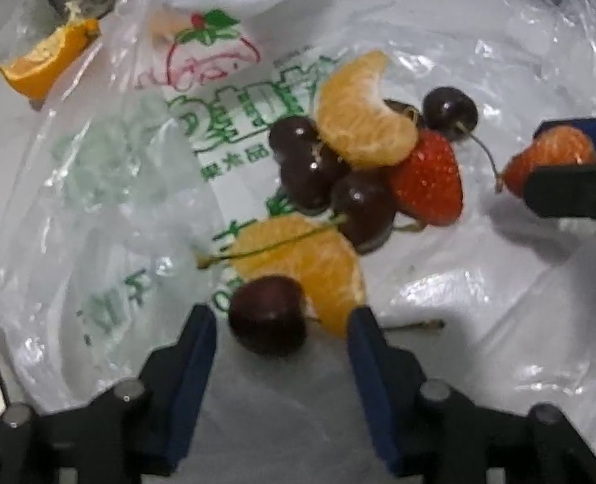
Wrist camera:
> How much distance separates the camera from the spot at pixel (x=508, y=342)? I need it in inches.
4.9 inches.
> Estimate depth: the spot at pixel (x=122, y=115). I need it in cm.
16.0 centimeters.
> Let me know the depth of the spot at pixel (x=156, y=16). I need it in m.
0.143 meters.
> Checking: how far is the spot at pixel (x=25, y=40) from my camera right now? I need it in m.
0.364 meters.
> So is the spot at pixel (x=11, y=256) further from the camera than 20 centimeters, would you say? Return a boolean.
False
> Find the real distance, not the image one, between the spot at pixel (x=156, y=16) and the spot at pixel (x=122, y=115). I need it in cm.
4.9 centimeters.
